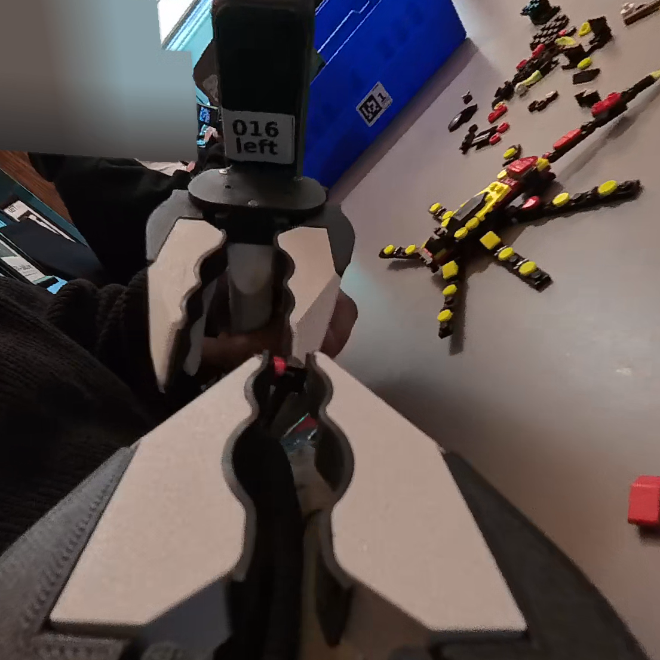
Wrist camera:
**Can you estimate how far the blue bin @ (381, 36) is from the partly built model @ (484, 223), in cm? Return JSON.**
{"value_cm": 40.9}

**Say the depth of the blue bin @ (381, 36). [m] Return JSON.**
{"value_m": 0.621}

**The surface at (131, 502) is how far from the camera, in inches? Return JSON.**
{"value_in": 3.0}

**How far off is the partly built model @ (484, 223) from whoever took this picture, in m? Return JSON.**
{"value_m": 0.316}

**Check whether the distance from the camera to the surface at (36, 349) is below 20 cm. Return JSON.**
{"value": false}

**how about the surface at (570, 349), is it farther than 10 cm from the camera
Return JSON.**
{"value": true}

